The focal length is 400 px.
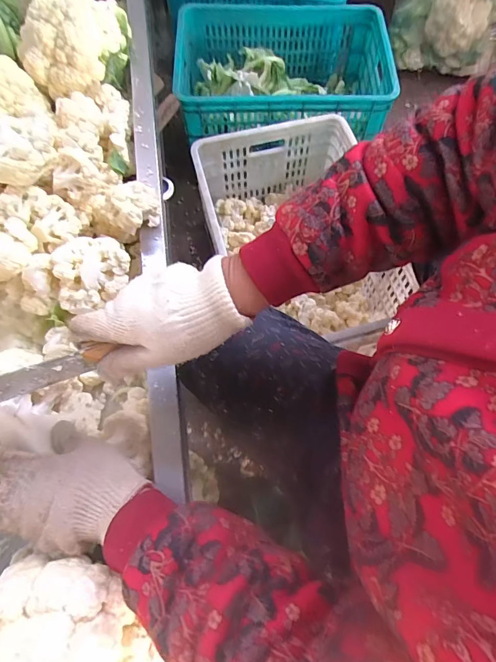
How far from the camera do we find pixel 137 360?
1.132 feet

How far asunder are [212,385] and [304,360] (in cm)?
10.9

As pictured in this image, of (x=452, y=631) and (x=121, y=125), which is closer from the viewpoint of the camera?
(x=452, y=631)

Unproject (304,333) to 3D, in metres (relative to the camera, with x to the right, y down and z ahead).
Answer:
(0.072, 0.003, 0.500)

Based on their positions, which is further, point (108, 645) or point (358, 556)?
point (108, 645)

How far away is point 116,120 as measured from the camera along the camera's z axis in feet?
2.074

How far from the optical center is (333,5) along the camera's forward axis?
1031 millimetres

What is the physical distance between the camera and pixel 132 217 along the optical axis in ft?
1.643

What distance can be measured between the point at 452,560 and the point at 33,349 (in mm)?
517

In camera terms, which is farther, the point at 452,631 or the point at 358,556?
the point at 358,556

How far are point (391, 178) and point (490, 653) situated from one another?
0.275m

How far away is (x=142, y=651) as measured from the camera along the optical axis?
0.339 metres

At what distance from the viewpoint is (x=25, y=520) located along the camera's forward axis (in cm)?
37.3

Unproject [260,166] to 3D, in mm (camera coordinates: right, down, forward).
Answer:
(31, -400, 956)

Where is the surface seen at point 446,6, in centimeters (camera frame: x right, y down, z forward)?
(56.5, -92.2, 109.7)

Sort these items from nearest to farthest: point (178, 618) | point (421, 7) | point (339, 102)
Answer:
point (178, 618)
point (339, 102)
point (421, 7)

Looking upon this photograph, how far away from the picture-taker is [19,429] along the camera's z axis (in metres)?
0.409

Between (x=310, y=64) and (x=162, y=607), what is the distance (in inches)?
51.96

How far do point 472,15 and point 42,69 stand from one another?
121.6 cm

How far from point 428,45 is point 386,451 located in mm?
1452

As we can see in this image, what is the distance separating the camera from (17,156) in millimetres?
460

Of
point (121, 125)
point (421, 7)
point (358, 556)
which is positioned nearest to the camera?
point (358, 556)

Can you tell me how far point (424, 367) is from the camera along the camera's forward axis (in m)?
0.220
